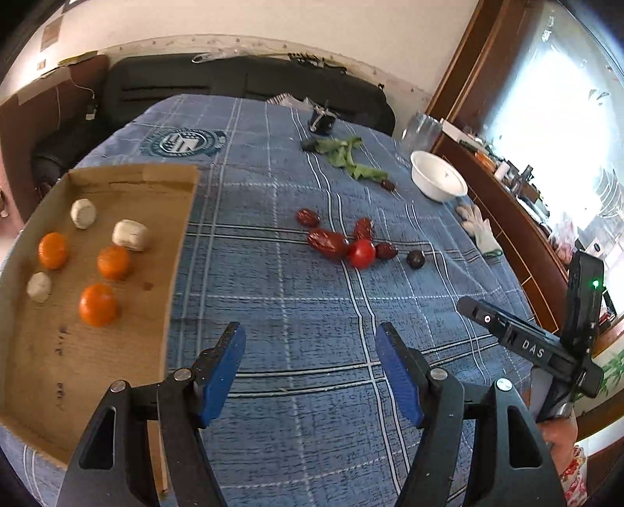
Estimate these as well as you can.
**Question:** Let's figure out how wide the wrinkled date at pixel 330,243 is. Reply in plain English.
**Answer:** I'd say 26 millimeters.

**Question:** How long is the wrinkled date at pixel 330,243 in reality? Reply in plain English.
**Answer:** About 45 millimeters.

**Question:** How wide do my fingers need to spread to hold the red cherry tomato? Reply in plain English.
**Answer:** 30 millimeters, roughly.

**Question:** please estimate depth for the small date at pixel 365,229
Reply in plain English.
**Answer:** Depth: 276 millimeters.

